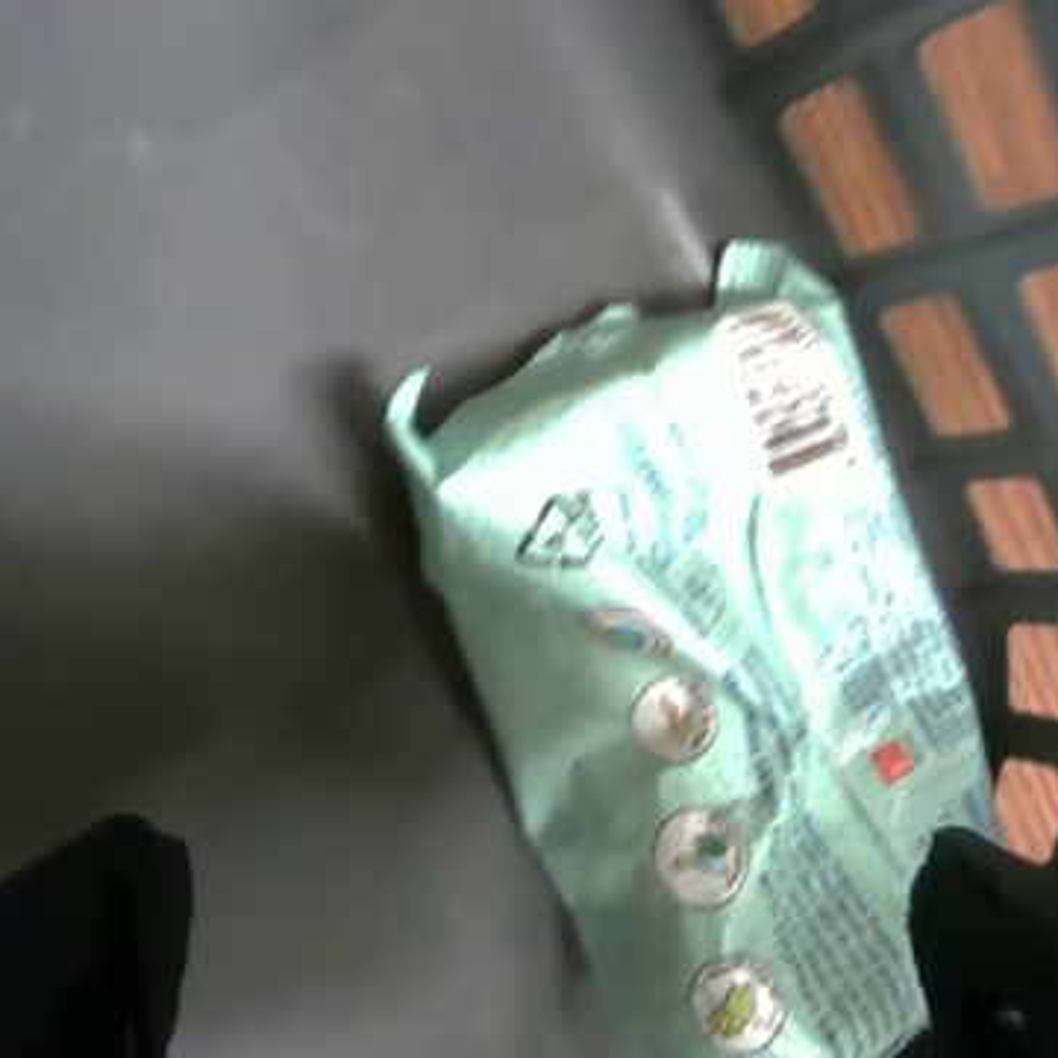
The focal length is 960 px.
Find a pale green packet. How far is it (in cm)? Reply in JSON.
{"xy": [677, 574], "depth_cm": 12.8}
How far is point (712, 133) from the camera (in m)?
0.15
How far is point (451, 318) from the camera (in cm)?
13.5
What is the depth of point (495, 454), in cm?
11.6
